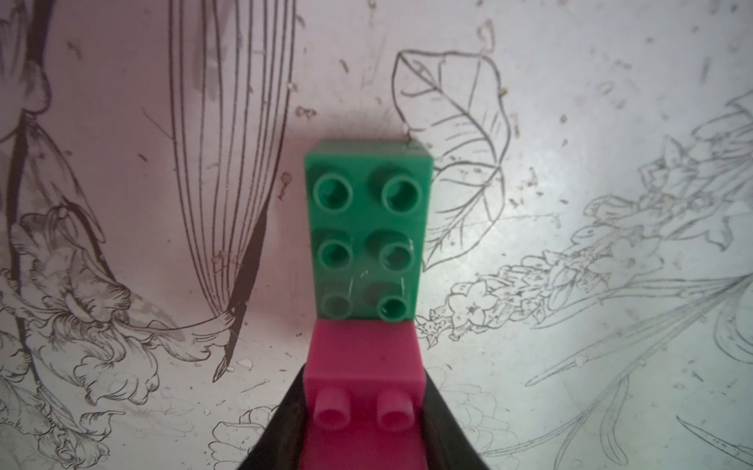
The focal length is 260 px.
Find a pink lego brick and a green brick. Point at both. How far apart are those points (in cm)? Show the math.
Pink lego brick: pixel (364, 376), depth ≈ 6.9 cm
Green brick: pixel (367, 178), depth ≈ 6.5 cm
Gap across the image ≈ 4.8 cm
Depth gap = 6.9 - 6.5 = 0.4 cm
Total distance = sqrt(gap across the image^2 + depth gap^2) = sqrt(4.8^2 + 0.4^2) = 4.8 cm
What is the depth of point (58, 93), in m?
0.080
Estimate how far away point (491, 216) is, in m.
0.089
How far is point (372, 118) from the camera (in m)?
0.078
